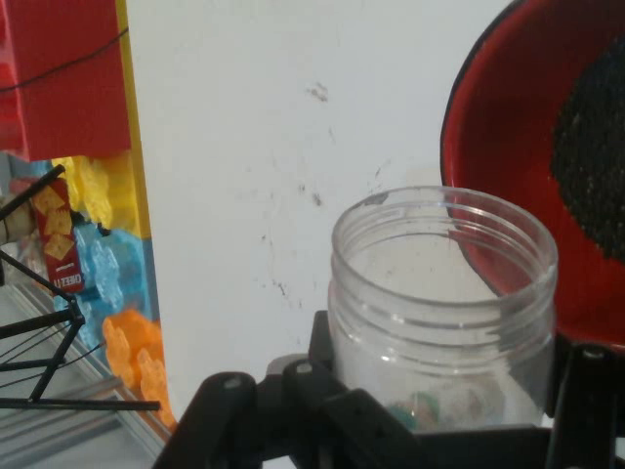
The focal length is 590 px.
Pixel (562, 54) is 0.03 m above the work surface.
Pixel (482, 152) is 0.04 m above the work surface.
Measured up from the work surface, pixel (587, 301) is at 0.04 m.
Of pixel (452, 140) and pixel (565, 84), pixel (452, 140) is higher.
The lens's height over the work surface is 0.29 m.
